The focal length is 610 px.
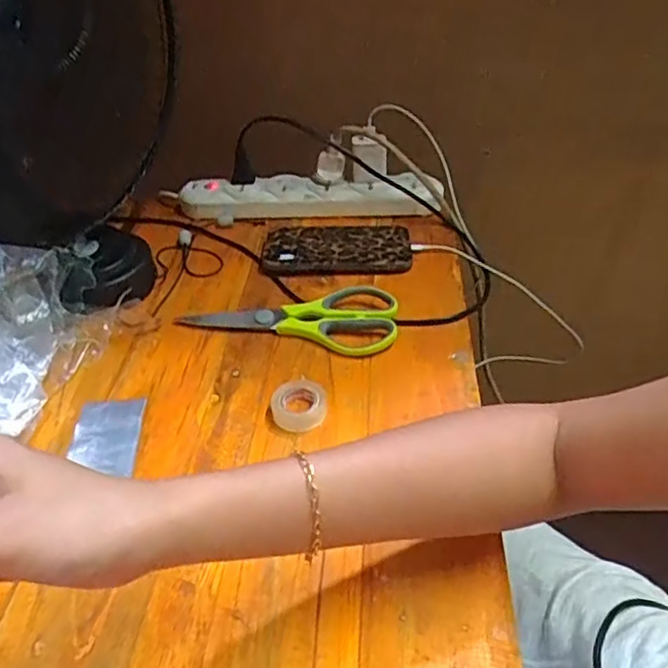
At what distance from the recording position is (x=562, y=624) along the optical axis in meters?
0.52

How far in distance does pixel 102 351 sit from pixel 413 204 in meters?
0.36

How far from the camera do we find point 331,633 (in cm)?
34.7

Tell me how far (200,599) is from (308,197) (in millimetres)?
451

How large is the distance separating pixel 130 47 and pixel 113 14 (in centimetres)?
3.3

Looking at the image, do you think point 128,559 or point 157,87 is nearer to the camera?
point 128,559

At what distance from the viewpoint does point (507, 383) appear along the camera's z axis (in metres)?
0.87

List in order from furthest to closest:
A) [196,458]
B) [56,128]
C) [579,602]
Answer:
[56,128]
[579,602]
[196,458]

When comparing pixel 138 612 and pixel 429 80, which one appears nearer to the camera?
pixel 138 612

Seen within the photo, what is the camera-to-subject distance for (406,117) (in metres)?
0.65

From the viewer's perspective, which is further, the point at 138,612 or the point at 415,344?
the point at 415,344

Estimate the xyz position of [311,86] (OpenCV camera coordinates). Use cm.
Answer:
(-2.5, -28.1, 69.2)

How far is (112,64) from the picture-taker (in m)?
0.60

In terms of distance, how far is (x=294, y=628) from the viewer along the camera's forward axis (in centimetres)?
35.0

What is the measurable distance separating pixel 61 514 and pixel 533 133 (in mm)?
656

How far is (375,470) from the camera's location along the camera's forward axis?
0.30m

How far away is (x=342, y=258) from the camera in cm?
61.7

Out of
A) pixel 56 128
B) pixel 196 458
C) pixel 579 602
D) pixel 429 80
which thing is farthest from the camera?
pixel 56 128

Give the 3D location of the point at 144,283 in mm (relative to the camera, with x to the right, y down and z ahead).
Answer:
(-189, -50, 609)

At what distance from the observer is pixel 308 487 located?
285 mm

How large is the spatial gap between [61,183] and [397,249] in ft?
1.27

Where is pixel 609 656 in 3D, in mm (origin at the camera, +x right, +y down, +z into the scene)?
(219, 256, 484)

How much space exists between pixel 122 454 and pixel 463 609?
0.860ft
